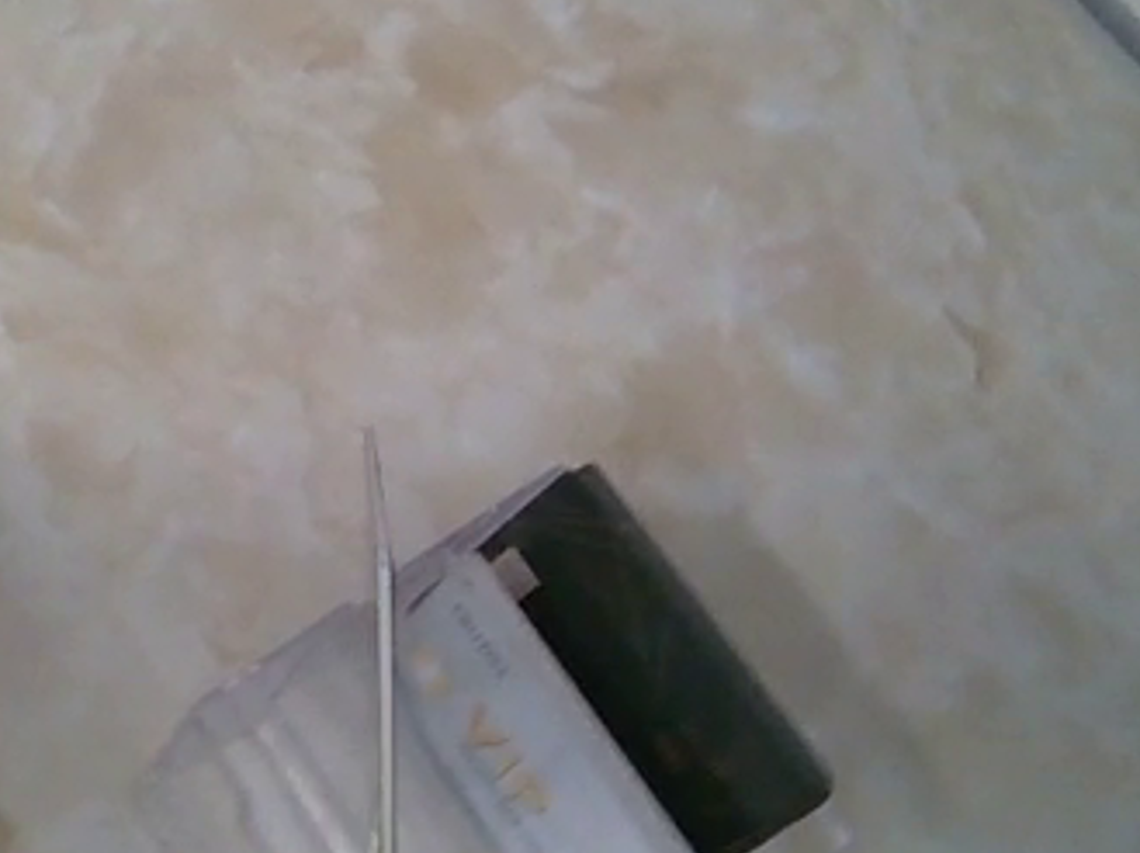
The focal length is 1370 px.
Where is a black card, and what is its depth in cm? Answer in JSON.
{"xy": [663, 670], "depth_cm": 29.0}
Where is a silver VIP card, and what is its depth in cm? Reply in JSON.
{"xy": [528, 792], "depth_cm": 29.2}
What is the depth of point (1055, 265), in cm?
42.0
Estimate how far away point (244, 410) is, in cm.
37.7
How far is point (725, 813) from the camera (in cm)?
28.5
